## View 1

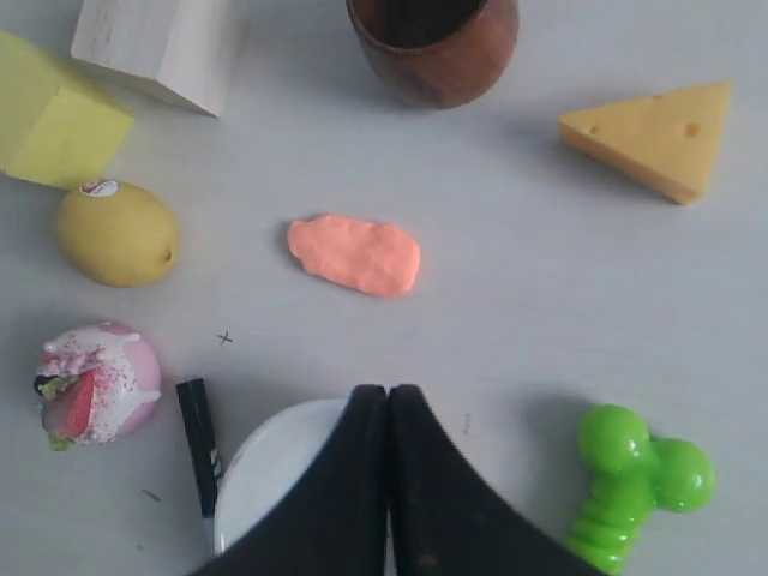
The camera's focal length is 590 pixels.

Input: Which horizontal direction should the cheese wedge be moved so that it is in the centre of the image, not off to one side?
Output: Left
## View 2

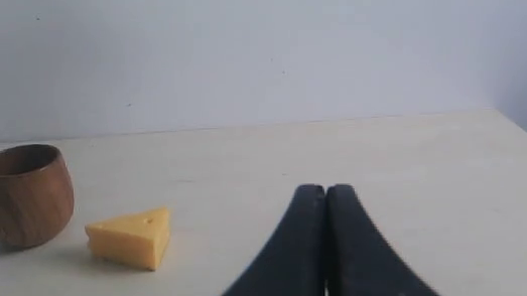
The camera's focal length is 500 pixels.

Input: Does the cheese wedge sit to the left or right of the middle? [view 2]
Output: Left
